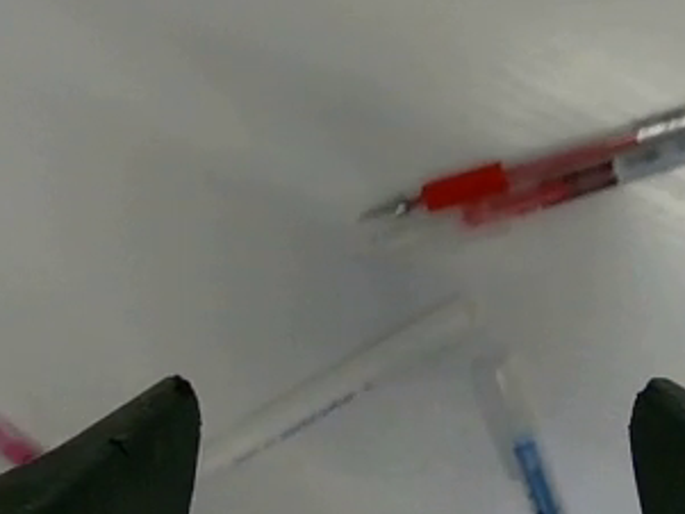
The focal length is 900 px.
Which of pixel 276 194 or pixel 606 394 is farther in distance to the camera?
pixel 276 194

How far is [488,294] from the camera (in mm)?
317

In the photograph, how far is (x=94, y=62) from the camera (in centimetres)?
34.2

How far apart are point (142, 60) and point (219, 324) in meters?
0.101

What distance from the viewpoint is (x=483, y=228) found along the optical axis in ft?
1.029

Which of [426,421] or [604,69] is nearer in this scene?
[604,69]

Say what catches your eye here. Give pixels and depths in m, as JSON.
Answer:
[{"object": "red pens", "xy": [581, 158], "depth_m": 0.302}]

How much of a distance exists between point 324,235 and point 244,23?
0.081 m

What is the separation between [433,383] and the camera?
325mm

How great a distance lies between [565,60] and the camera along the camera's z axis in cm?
30.1

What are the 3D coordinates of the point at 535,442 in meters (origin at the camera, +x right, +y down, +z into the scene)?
(0.070, 0.067, 0.317)

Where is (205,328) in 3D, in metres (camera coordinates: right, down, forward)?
(-0.051, 0.027, 0.344)

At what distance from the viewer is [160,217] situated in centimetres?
34.3

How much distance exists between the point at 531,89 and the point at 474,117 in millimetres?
22

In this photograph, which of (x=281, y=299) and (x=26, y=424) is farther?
(x=26, y=424)

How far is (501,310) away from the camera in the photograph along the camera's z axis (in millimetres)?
316

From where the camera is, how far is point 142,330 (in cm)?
35.0

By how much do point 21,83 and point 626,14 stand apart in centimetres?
22.3
